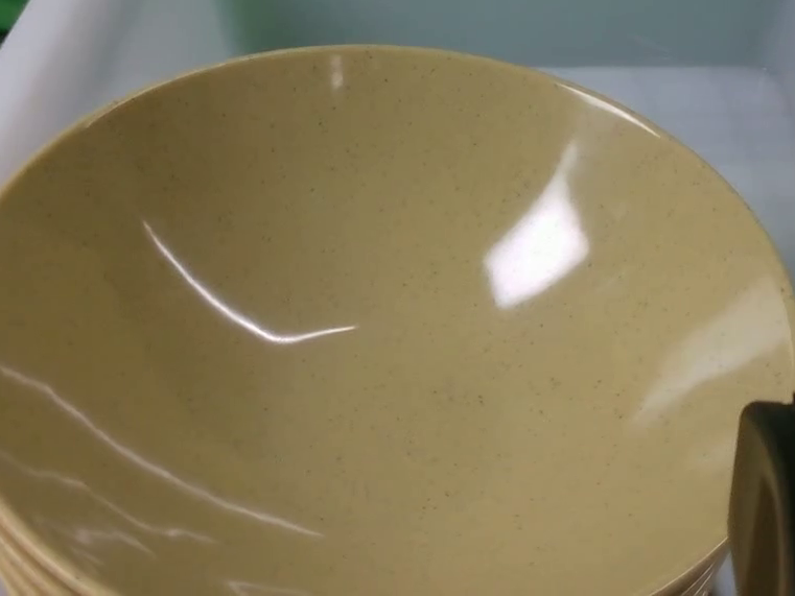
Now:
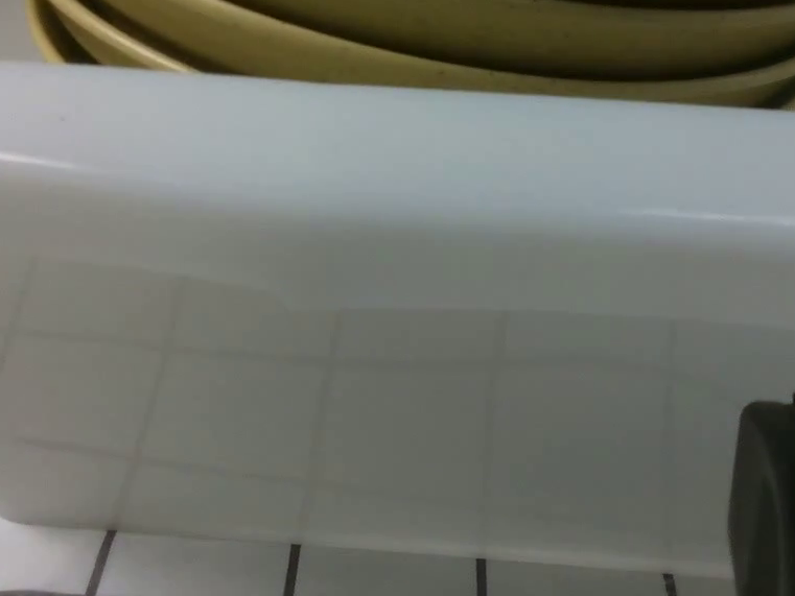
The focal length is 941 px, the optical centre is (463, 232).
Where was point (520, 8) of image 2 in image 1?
out of view
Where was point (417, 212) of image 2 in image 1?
out of view
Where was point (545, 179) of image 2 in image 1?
out of view
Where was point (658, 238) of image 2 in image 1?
out of view
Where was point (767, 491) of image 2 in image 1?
on the gripper
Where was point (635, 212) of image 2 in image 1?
out of view
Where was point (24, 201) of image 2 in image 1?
out of view
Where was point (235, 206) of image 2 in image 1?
out of view
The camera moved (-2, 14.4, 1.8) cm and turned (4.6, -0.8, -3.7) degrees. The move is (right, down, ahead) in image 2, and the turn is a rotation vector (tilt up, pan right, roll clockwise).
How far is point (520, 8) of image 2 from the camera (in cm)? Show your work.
In image 1: out of view, so can't triangulate
Depth by eye ≈ 16.1 cm
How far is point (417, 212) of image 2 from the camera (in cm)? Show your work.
In image 1: out of view, so can't triangulate
Depth by eye ≈ 12.5 cm
